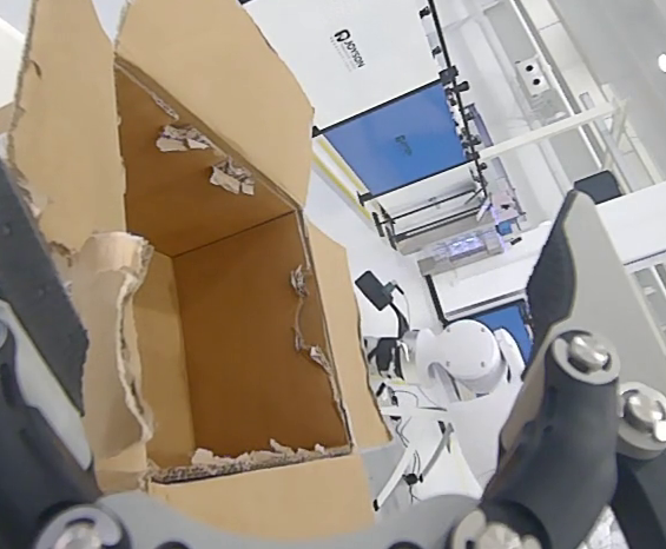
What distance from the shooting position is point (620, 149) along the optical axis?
7.93 metres

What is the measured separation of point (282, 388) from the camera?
1.816 ft

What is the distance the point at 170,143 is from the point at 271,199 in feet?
0.49

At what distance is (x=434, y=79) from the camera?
3618 millimetres

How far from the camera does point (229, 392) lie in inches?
22.43

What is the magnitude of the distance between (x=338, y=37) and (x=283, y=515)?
3.05 metres

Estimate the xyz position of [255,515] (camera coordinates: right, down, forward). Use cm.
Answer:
(-4.4, 13.3, 33.5)

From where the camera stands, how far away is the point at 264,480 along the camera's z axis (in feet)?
1.17

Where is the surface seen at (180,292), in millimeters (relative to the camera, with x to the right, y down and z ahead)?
(-162, 20, 607)

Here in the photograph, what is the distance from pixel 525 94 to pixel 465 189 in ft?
11.17

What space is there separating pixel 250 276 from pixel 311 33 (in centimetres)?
273.8

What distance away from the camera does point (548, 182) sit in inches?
317.24

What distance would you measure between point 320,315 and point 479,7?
8908 mm

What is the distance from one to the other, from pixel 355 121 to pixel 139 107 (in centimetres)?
369.5

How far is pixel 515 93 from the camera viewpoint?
8.09 meters

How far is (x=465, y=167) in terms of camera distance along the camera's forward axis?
521.1 centimetres

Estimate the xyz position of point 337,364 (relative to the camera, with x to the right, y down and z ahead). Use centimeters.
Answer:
(0.4, 8.3, 55.2)

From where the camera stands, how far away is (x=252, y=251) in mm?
588
